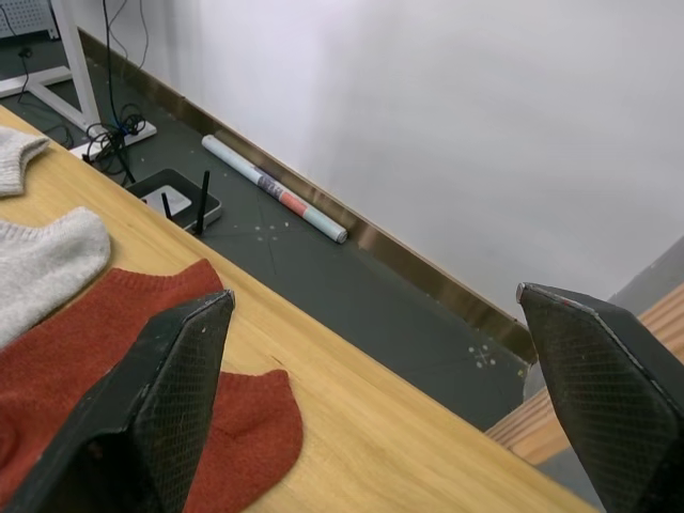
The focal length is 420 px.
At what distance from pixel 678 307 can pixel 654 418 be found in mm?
256

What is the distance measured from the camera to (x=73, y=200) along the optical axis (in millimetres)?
356

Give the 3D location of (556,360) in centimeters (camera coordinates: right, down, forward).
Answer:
(4.6, 2.2, 8.8)

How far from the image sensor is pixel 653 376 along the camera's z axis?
62 mm

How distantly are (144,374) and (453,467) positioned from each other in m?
0.258

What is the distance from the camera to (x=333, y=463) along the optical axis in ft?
0.856

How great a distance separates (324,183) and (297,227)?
0.169m

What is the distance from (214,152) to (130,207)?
3.583 feet

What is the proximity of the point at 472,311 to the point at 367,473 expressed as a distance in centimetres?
96.7

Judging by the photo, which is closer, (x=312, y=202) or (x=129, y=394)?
(x=129, y=394)

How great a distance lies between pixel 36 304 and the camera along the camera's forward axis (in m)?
0.281

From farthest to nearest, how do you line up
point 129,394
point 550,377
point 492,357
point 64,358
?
point 492,357
point 64,358
point 550,377
point 129,394

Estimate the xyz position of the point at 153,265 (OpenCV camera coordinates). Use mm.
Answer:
(-146, 6, 328)

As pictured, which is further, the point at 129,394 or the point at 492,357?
the point at 492,357

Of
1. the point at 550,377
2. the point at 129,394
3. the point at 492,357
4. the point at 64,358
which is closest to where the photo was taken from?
the point at 129,394

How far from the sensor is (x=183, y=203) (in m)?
1.204

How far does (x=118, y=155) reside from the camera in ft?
4.127

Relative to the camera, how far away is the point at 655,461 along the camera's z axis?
0.200ft

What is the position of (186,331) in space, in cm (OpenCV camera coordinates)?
(-2.8, 1.4, 7.6)

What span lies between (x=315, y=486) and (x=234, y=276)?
0.541 feet

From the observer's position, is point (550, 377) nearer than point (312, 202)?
Yes

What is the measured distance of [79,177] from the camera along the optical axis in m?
0.376

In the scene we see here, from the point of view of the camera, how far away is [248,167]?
135.2 cm
